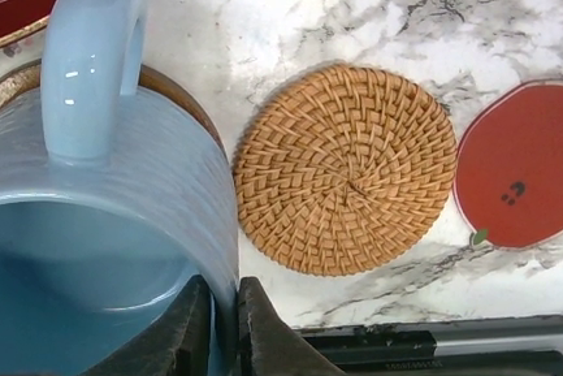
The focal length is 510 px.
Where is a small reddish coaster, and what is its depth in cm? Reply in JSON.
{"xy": [540, 152], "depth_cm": 23.4}
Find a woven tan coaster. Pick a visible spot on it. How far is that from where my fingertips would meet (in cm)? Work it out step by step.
Where the fingertips would meet: pixel (228, 289), depth ≈ 14.9 cm
Woven tan coaster: pixel (343, 172), depth ≈ 21.8 cm
Ahead = object depth - fingertip depth = 21.8 - 14.9 = 6.9 cm
Right of the fingertips ≈ 4.6 cm
Down from the fingertips ≈ -4.1 cm
Straight-line distance = sqrt(ahead^2 + right^2 + down^2) = sqrt(6.9^2 + 4.6^2 + (-4.1)^2) = 9.3 cm
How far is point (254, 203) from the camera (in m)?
0.220
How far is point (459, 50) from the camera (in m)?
0.205
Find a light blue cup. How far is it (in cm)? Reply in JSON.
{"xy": [86, 202], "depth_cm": 11.0}
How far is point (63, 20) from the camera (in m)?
0.109
